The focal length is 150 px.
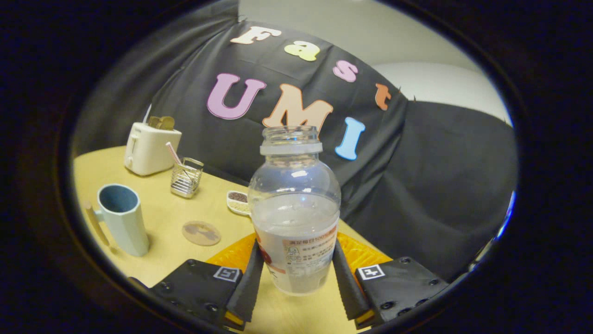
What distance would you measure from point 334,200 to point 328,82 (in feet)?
3.132

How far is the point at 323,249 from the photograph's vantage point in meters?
0.094

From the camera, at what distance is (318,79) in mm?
756

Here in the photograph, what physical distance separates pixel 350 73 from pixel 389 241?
4.327 feet

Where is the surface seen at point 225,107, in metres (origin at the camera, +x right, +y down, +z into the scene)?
(-0.388, -0.389, 0.653)

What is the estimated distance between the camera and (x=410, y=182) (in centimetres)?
76.8

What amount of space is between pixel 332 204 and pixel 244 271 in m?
0.078

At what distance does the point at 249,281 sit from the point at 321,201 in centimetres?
7.5

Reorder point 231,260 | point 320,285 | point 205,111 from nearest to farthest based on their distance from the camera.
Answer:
point 231,260 < point 320,285 < point 205,111

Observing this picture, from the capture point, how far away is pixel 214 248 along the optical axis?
0.699ft

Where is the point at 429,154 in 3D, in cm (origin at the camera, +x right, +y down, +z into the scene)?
(83.6, -13.7, 71.0)

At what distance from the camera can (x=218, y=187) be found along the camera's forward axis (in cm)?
48.8

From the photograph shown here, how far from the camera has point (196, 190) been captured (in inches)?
15.37

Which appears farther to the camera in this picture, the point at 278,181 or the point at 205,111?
the point at 205,111

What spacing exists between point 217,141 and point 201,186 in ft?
1.146

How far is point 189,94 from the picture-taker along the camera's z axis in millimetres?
569

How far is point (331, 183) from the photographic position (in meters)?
0.099

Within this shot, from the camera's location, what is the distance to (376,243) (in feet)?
2.573

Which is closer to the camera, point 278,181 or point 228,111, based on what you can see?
point 278,181

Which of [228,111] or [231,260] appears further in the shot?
[228,111]

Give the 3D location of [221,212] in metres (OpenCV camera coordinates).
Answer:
(-0.206, 0.119, 0.350)

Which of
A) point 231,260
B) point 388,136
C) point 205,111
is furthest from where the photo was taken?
point 388,136

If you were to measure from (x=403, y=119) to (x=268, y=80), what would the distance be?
0.999 m
